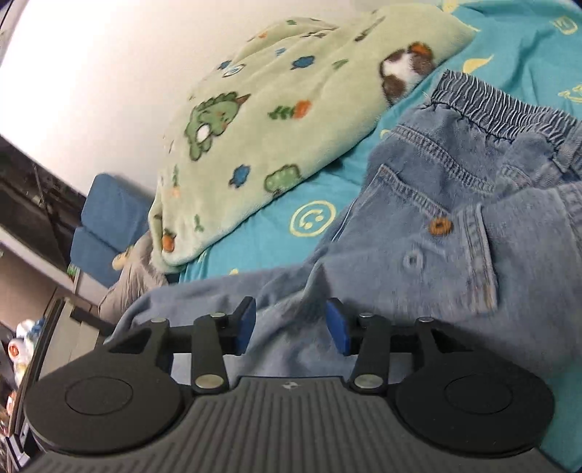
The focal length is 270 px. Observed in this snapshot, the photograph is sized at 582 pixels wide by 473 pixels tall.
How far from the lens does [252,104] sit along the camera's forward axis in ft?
1.628

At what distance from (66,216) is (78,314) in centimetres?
100.9

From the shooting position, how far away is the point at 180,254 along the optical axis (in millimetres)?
643

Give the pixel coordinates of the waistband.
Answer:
(491, 109)

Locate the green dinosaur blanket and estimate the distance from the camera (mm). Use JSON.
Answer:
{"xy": [255, 120], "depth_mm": 486}

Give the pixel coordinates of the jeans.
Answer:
(455,225)

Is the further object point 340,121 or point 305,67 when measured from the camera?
point 305,67

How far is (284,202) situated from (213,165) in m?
0.203

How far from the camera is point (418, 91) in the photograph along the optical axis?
0.960 feet

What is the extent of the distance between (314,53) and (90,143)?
1107mm

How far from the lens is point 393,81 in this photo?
30.6cm

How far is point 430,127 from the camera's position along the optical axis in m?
0.182

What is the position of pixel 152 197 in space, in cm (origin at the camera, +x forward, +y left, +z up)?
(118.3, 67.7, 19.8)

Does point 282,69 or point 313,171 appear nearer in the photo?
point 313,171

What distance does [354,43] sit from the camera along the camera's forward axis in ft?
1.329

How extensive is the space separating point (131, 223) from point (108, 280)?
40.6 centimetres

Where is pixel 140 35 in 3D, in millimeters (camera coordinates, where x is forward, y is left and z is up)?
(732, 611, 817)

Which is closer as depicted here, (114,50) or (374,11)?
(374,11)

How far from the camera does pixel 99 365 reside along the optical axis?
0.052 m

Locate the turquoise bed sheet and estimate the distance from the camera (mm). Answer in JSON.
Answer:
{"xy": [276, 236], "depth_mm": 410}

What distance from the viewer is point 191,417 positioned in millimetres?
43
